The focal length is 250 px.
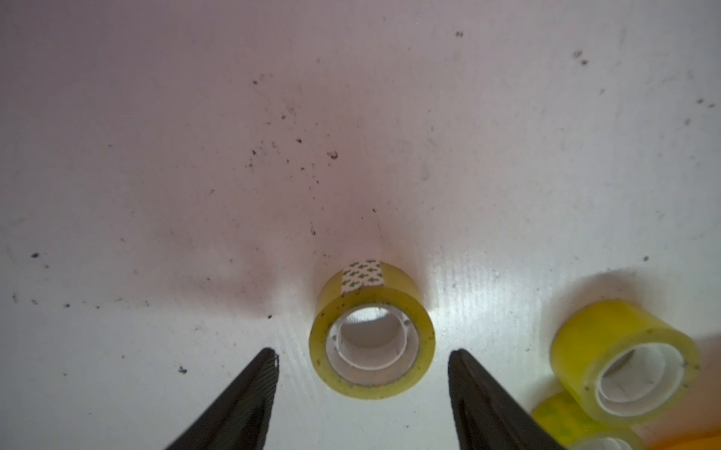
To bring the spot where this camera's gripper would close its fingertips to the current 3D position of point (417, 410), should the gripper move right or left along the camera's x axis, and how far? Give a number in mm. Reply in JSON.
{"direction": "right", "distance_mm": 29}

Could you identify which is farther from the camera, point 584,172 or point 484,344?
point 484,344

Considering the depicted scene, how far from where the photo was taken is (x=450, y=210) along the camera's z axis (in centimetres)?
9.8

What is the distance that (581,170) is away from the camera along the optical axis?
0.308 feet

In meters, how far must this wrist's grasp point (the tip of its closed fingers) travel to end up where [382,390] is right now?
0.016

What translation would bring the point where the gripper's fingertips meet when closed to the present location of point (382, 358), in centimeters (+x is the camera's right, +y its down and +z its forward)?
(0.9, 0.4, 1.2)

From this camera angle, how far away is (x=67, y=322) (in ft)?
0.354

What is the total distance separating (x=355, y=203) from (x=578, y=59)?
88 mm

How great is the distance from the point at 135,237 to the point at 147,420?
9.3cm

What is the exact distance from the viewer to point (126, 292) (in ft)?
0.343

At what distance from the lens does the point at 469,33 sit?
0.266 feet

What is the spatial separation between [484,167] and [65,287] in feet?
0.568

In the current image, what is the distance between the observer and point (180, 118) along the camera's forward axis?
3.40 inches

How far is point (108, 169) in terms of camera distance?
0.091 meters

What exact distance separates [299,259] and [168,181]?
5.5 centimetres

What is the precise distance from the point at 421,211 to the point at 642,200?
86mm

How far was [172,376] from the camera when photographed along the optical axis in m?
0.118

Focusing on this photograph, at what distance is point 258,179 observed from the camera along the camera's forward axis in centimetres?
9.3

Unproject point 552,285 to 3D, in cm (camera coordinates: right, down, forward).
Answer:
(8.2, 2.6, 10.8)

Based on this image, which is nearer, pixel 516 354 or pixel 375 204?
pixel 375 204

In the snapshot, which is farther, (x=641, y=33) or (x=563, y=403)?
(x=563, y=403)

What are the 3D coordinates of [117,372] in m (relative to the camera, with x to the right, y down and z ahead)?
(-0.112, 0.065, 0.116)

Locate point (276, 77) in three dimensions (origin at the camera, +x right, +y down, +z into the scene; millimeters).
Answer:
(-28, -45, 84)

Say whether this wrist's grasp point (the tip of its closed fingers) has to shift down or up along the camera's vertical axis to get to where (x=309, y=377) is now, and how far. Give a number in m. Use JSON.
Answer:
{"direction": "down", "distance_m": 0.019}
